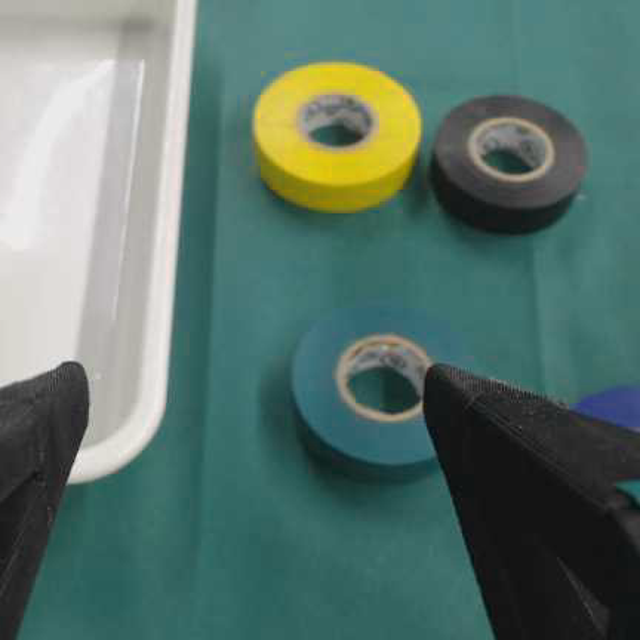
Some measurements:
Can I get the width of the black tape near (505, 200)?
6.6 centimetres
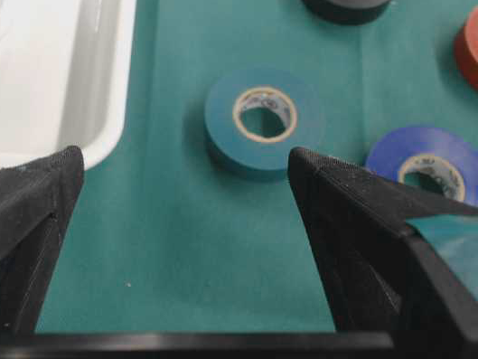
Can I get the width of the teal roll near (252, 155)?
6.9 centimetres
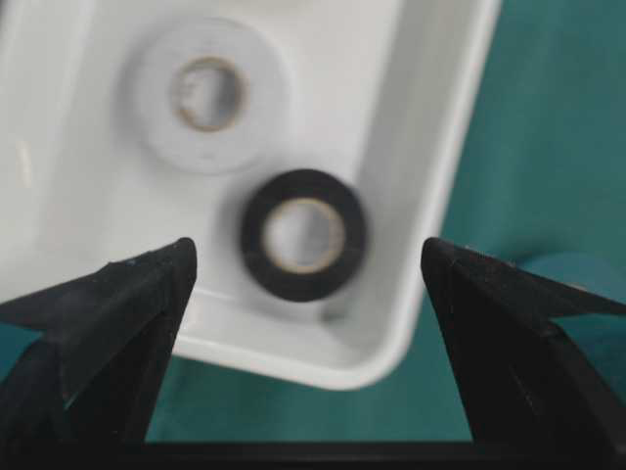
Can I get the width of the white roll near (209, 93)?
7.3 centimetres
